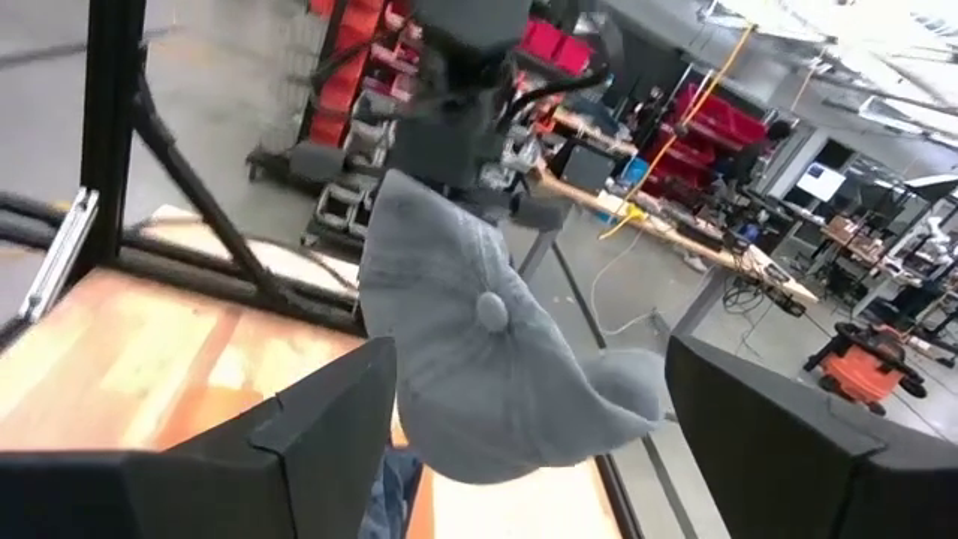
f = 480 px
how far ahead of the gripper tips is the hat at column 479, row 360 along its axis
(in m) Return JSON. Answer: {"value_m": 0.085}
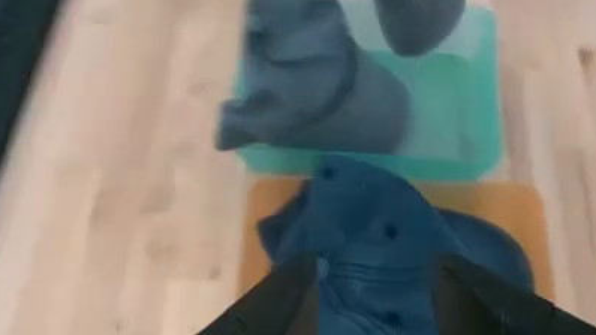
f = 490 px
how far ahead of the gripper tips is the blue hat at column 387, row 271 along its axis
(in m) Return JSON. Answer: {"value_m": 0.206}
